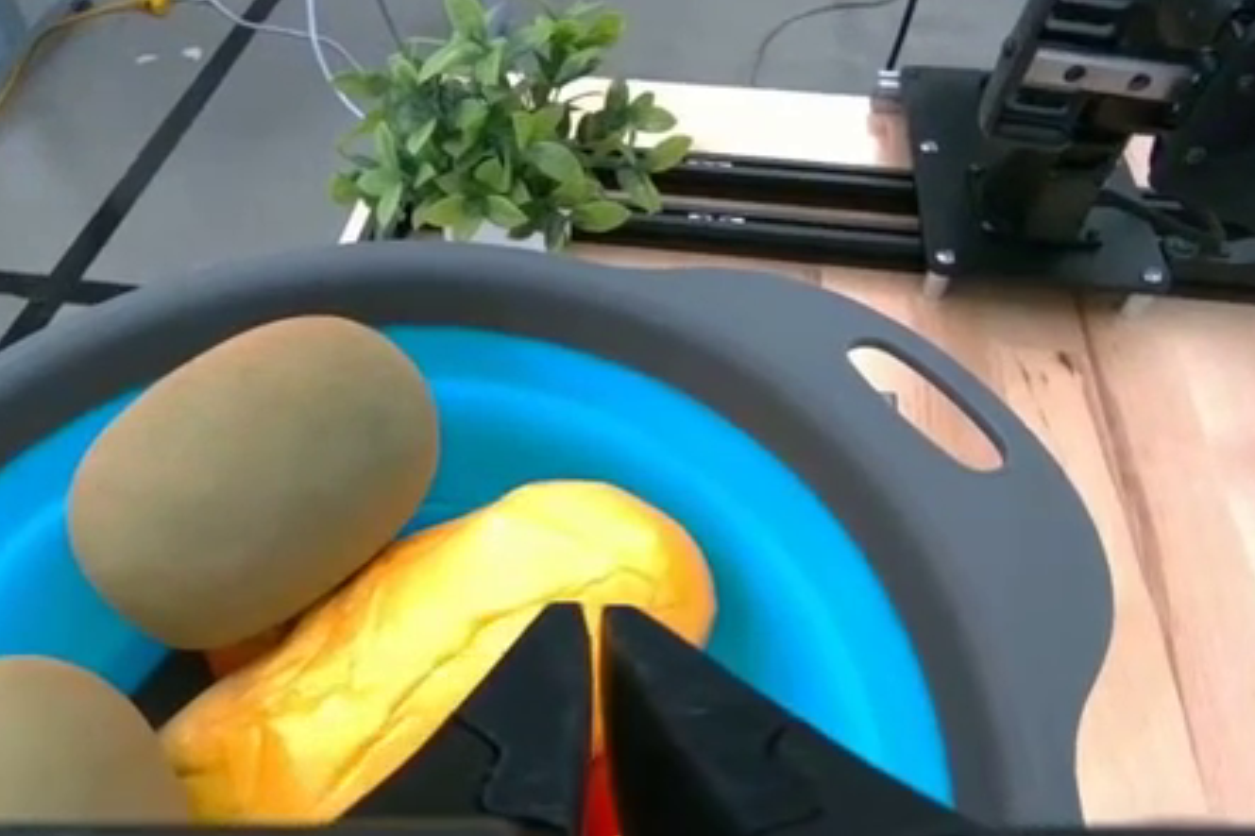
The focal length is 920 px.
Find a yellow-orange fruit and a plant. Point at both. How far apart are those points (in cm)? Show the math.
Yellow-orange fruit: at (446, 641), depth ≈ 16.1 cm
Plant: at (502, 117), depth ≈ 41.9 cm
Difference in the image plane ≈ 19.8 cm
Depth difference = 41.9 − 16.1 = 25.8 cm
Total distance = √(difference in the image plane² + depth difference²) = √(19.8² + 25.8²) = 32.5 cm
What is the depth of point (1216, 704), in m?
0.367
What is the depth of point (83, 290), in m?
1.842
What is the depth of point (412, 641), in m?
0.162
